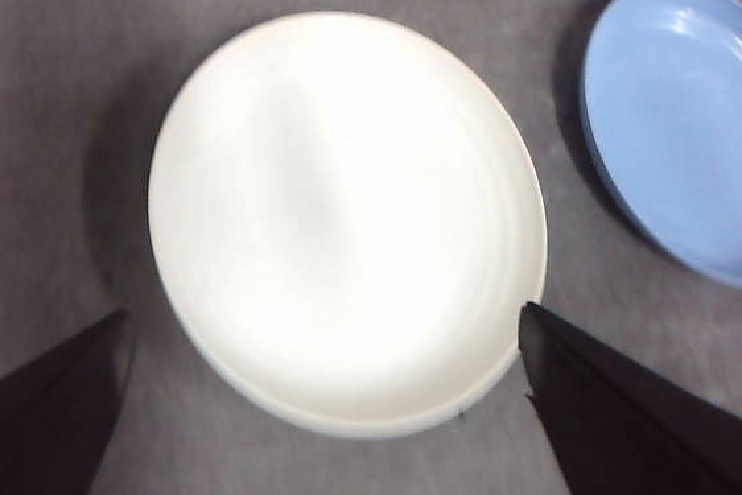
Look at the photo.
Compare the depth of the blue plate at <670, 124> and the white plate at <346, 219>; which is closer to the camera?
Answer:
The white plate is closest.
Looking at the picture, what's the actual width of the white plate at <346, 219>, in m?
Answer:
I'd say 0.203 meters.
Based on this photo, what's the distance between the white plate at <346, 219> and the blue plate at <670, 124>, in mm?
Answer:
They're about 236 millimeters apart.
